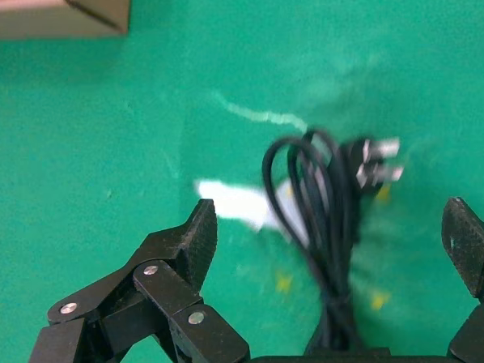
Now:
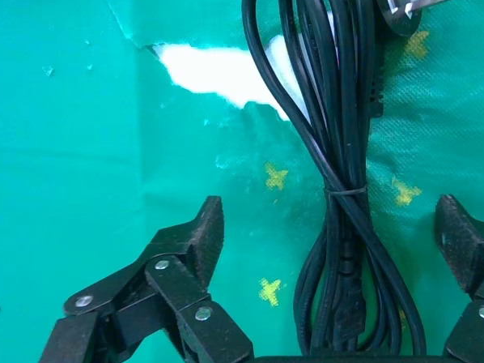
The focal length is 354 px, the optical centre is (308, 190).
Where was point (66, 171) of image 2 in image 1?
hidden
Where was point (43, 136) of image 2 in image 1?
[105, 255]
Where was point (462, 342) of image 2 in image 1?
on the gripper
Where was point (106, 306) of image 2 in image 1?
on the gripper
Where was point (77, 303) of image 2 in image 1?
on the gripper
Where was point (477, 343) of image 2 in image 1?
on the gripper
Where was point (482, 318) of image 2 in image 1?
on the gripper
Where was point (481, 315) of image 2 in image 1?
on the gripper
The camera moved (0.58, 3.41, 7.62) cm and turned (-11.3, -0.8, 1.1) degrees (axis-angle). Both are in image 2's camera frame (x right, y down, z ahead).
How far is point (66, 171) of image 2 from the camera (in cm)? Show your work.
Same point in image 1: hidden, so can't triangulate
Estimated depth ≈ 22.8 cm
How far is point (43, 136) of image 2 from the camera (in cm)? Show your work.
Same point in image 1: (105, 255)
Lens distortion: small
Without the rotation = (105, 255) rotated by (11.3, 0.8, -1.1) degrees = (116, 188)
Shift in x = 116 - 43 = 73 px
Pixels from centre = 116 - 308 = -192 px
Depth = (focal length × move right - pixels from centre × move ahead) / shift = (354 × 0.58 - (-192) × 7.62) / 73 = (205.32 - (-1463.04)) / 73 = 1668.36 / 73 = 22.9 cm
